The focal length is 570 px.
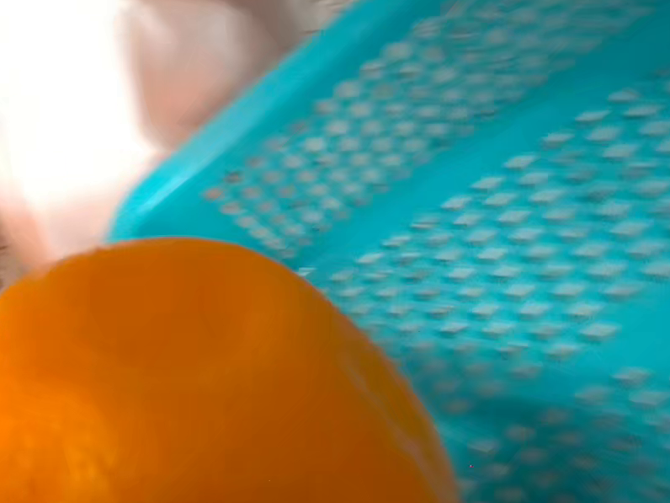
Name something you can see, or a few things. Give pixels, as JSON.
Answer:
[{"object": "orange", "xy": [170, 498]}]

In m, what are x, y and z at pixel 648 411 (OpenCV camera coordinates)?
(0.107, 0.054, 0.247)

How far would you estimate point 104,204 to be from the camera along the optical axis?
24.7 centimetres

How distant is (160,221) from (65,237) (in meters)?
0.064

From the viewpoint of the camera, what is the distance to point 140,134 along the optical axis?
0.757 ft

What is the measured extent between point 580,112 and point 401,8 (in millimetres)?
101

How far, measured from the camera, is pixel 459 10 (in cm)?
21.6

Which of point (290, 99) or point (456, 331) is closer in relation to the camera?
point (290, 99)

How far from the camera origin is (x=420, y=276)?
276 mm

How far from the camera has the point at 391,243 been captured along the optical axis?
28.0cm

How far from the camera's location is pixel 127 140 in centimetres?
22.9

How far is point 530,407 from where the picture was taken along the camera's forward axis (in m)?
0.258

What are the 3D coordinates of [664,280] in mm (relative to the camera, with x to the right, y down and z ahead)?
(115, 10, 253)

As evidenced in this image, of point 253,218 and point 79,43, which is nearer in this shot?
point 79,43

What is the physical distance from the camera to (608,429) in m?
0.249

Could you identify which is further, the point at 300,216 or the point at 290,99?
the point at 300,216

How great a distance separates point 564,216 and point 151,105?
0.573 ft

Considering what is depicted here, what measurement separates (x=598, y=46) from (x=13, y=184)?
25.4cm
